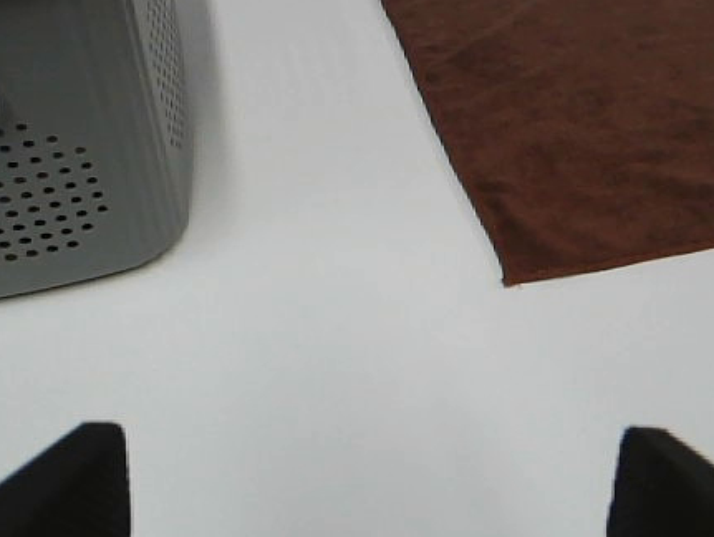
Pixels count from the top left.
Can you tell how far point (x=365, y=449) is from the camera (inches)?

around 15.6 inches

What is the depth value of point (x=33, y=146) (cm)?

around 38.2 centimeters

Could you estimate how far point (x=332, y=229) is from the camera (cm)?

around 49.2 centimeters

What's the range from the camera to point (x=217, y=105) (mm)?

around 572 millimeters

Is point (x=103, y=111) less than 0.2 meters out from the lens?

no

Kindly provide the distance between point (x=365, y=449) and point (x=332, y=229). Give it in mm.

around 148 millimeters

